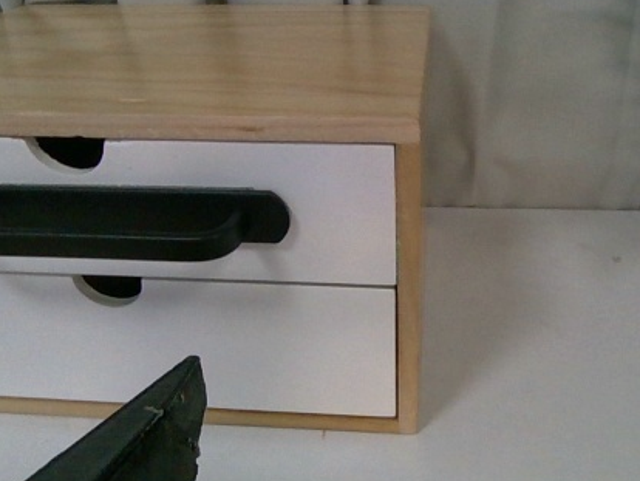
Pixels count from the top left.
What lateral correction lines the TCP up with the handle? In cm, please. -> I'd say 13.7 centimetres left.
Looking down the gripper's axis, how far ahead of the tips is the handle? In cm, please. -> 18.2 centimetres in the pointing direction.
